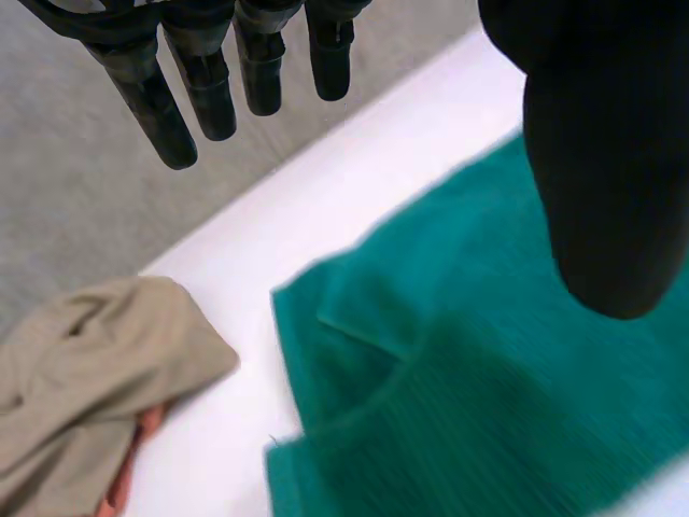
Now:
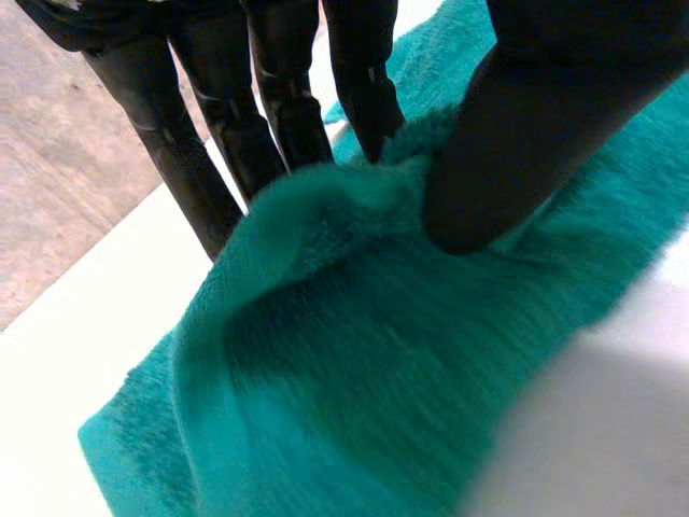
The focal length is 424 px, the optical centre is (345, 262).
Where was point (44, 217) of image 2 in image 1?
[248, 144]
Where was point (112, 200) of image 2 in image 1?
[292, 140]
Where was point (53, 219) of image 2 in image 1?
[253, 146]
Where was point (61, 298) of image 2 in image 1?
[257, 206]
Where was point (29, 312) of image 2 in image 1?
[233, 211]
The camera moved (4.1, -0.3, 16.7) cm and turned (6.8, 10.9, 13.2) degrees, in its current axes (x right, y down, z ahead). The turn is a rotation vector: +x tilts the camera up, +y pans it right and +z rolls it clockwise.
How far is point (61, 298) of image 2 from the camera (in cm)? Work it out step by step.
Same point in image 1: (257, 206)
Lens distortion: small
Without the rotation = (257, 206) rotated by (-6.8, -10.9, -13.2) degrees = (164, 287)
Parallax in x = 164 - 61 = 103 px
Pixels from centre = 164 - 345 = -181 px
Depth = (focal length × move right - pixels from centre × move ahead) / parallax = (424 × 4.1 - (-181) × 16.7) / 103 = (1738.4 - (-3022.7)) / 103 = 4761.1 / 103 = 46.2 cm
